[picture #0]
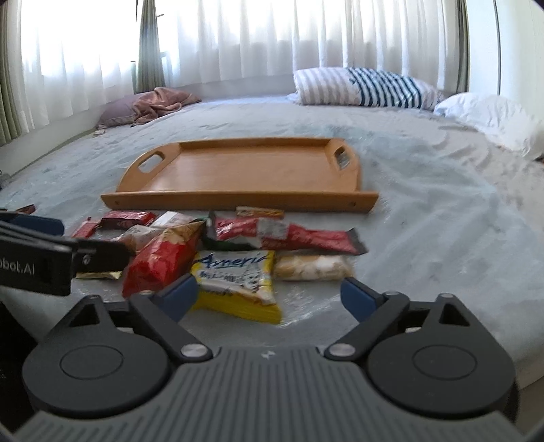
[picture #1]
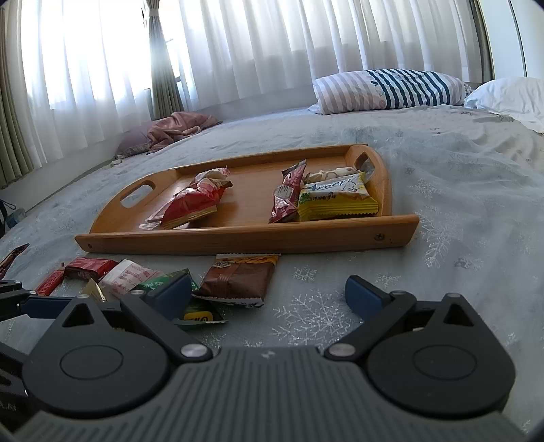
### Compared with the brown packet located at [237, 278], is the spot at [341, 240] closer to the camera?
no

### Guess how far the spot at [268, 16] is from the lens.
approximately 128.3 centimetres

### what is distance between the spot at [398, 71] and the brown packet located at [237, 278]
approximately 144.6 centimetres

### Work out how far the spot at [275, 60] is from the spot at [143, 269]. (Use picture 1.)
approximately 165.0 centimetres

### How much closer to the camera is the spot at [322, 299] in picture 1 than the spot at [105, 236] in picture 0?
11.2 centimetres

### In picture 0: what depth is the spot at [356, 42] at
approximately 132.2 centimetres

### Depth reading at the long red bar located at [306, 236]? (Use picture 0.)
approximately 22.0 centimetres

